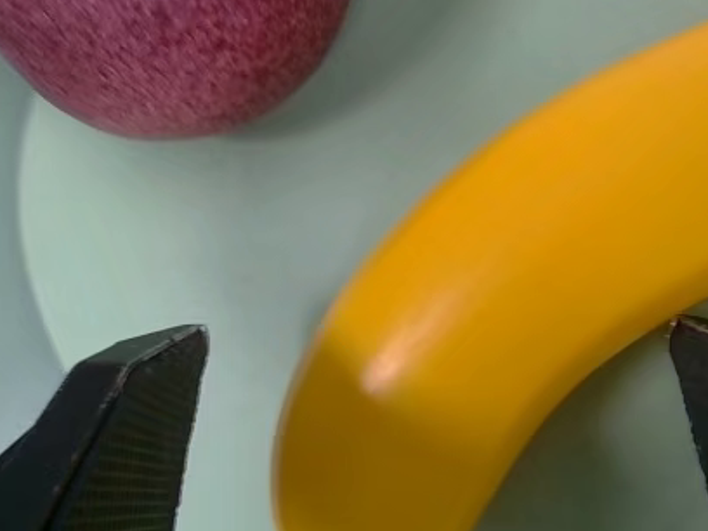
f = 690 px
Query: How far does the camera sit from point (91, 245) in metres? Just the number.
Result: 0.142
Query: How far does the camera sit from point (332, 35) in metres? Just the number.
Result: 0.118
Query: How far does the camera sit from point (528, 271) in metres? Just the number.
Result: 0.088
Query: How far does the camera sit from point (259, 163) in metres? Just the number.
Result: 0.131
